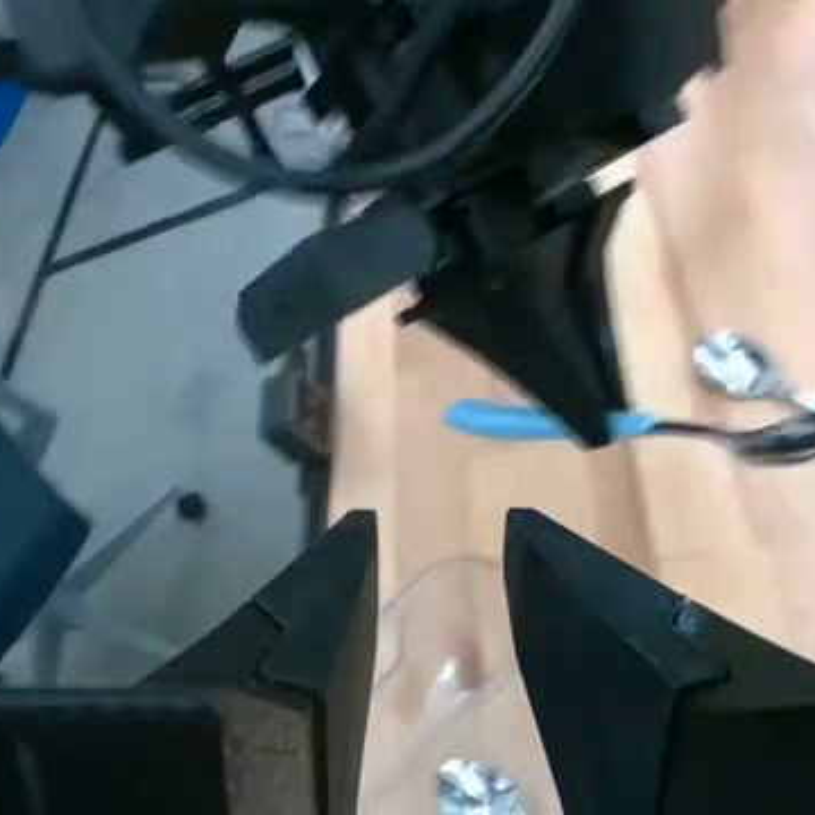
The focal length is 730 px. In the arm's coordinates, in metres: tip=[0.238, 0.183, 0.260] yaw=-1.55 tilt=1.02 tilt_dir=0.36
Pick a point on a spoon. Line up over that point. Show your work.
Spoon: at (739, 372)
Where the gripper would land: (698, 764)
Offset right in the image ≈ 0.063 m
Offset up in the image ≈ 0.183 m
Image right, in the arm's axes = (cos(yaw), sin(yaw)) = (cos(-1.55), sin(-1.55)) = (0.021, -1.000)
Image up, in the arm's axes = (-sin(yaw), cos(yaw)) = (1.000, 0.021)
Move = offset right × image right + offset up × image up = 0.063 × (0.021, -1.000) + 0.183 × (1.000, 0.021) = (0.184, -0.059) m
Target = tip + move = (0.238, 0.183) + (0.184, -0.059) = (0.422, 0.124) m
Distance to move = √(0.184² + (-0.059)²) = 0.193 m
Lined up to begin with (within 0.02 m)? 0.193 ≥ 0.02, so no
